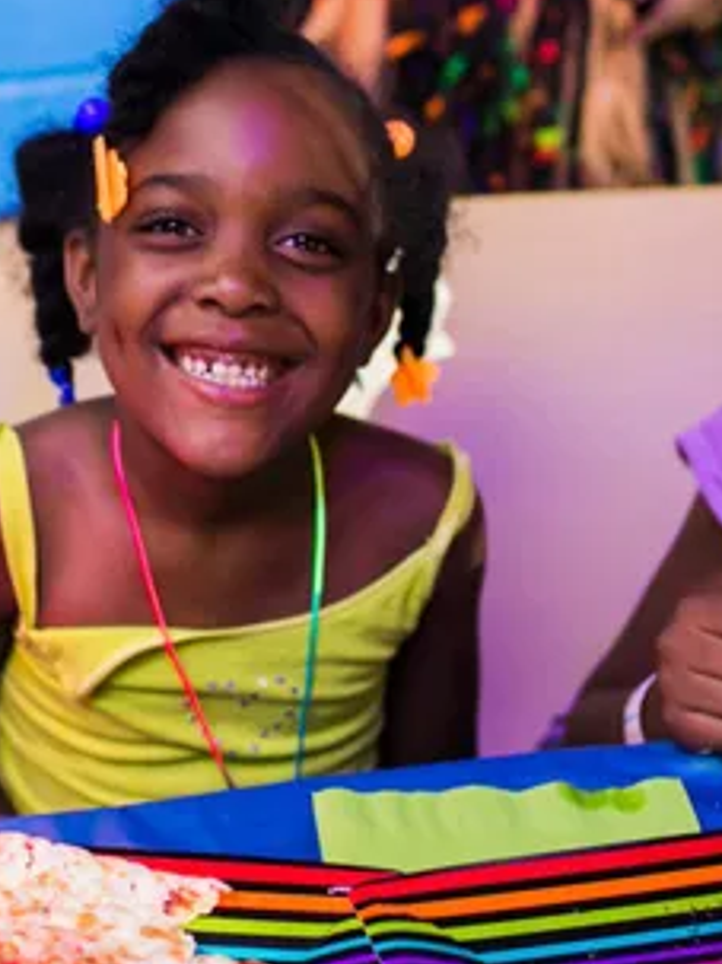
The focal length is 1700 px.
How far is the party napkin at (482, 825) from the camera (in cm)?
114.1
